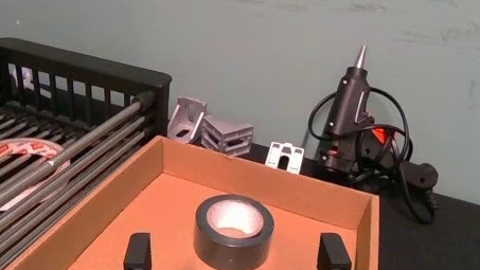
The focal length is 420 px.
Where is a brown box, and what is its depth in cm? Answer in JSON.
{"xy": [153, 194], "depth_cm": 37.5}
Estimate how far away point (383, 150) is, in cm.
37.2
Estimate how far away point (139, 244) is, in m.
0.172
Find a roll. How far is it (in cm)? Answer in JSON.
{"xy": [233, 225], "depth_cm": 33.9}
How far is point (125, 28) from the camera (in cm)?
50.5
